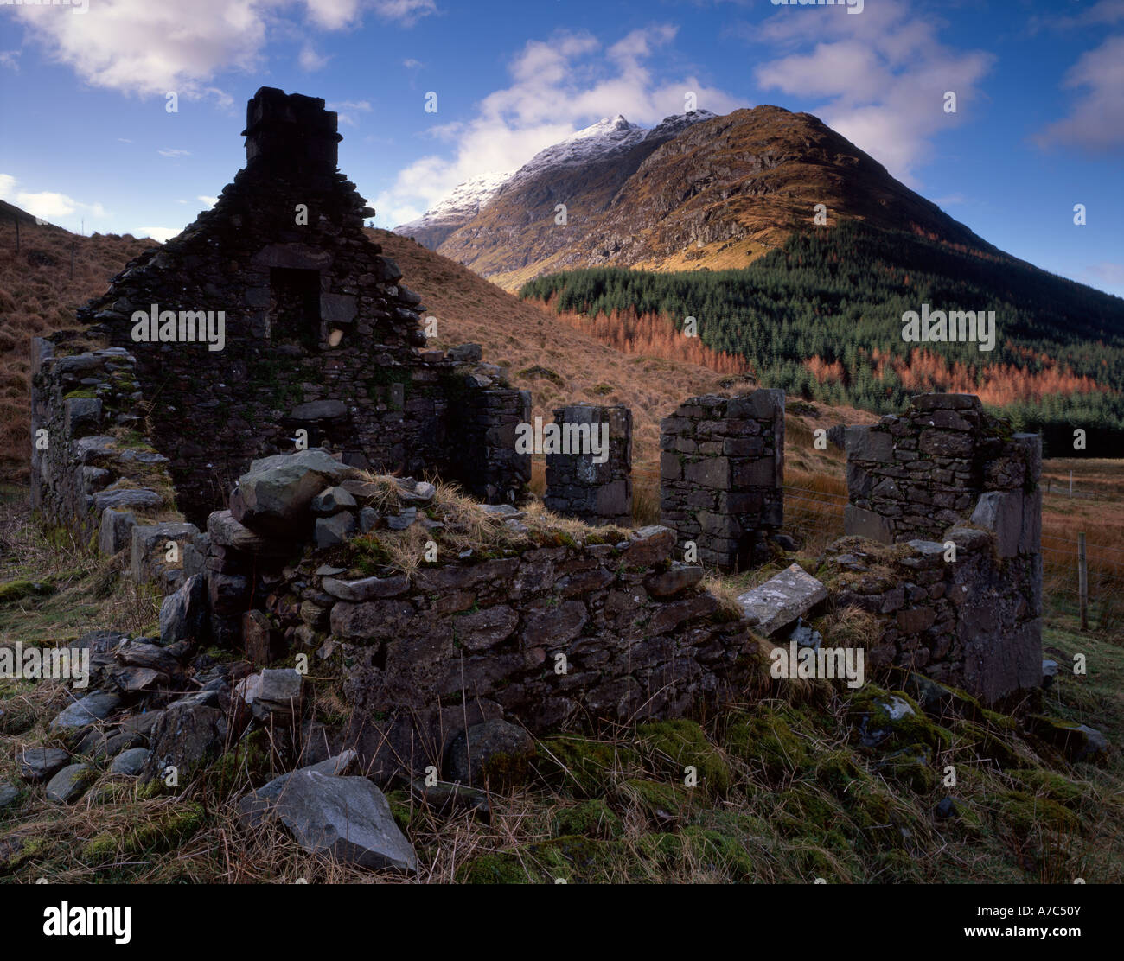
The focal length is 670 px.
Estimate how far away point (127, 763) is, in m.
2.979
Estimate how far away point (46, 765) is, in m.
3.096
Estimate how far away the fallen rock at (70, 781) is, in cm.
291.0
